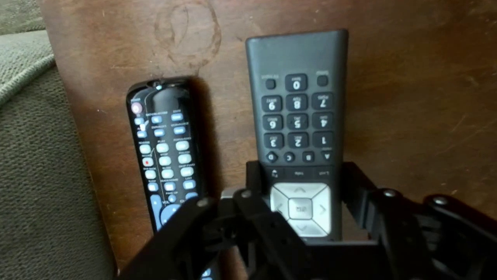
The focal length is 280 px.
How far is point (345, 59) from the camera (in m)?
0.140
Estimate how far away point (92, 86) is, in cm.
23.7
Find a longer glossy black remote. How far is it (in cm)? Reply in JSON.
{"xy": [167, 147], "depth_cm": 20.8}
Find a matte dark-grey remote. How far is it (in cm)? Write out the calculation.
Pixel: (299, 109)
Edge pixels: (256, 141), (343, 134)
Size in the image = √((343 − 256)² + (141 − 134)²) = 87 px
Real size ≈ 4.6 cm
Distance = focal length × real size / size in the image = 280 × 4.6 / 87 = 14.8 cm
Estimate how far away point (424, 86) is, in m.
0.200
